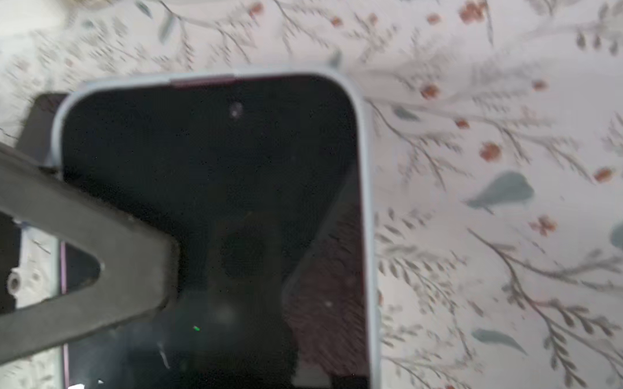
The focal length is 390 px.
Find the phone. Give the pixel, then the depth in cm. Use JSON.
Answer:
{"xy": [212, 207], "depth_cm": 8.7}

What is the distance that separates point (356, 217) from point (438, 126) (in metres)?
0.203

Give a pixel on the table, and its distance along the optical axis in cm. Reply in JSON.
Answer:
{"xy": [572, 327], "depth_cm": 22.2}

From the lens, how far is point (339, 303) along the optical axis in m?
0.091

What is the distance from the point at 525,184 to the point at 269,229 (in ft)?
0.682

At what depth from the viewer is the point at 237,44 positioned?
1.170 feet

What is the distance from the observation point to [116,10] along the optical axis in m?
0.426

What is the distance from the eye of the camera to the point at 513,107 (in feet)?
0.904

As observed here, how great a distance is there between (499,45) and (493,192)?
96 millimetres

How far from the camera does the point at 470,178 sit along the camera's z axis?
26.3cm

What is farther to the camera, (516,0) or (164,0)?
(164,0)

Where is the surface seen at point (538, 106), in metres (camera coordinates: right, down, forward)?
(0.128, -0.046, 0.273)

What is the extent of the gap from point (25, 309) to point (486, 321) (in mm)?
224

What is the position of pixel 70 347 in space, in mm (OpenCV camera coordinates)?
(-55, 33, 77)

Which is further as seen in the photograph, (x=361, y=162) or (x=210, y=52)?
(x=210, y=52)

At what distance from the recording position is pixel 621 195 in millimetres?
243

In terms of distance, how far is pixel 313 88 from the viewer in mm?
96

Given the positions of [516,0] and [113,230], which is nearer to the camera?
[113,230]

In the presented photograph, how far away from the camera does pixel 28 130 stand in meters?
0.378
